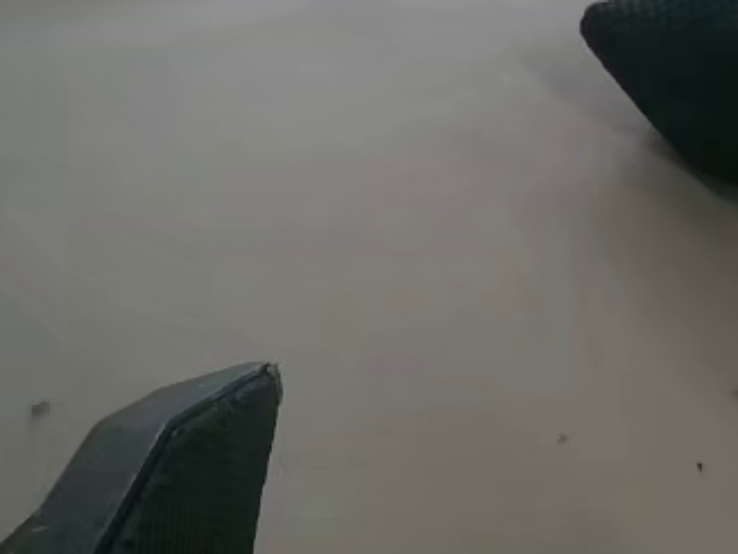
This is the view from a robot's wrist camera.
Operator: What's the depth to the spot at pixel column 530, row 532, in cm?
Robot: Approx. 15.0 cm.
Operator: What's the range from the camera to the spot at pixel column 537, row 367, in cm?
Robot: Approx. 18.0 cm.
Operator: Out of the spot at pixel column 499, row 451 and the spot at pixel column 456, row 125, which is closer in?
Robot: The spot at pixel column 499, row 451.
Operator: What's the depth of the spot at pixel column 698, row 401 in this frame, in cm?
Robot: Approx. 18.2 cm.
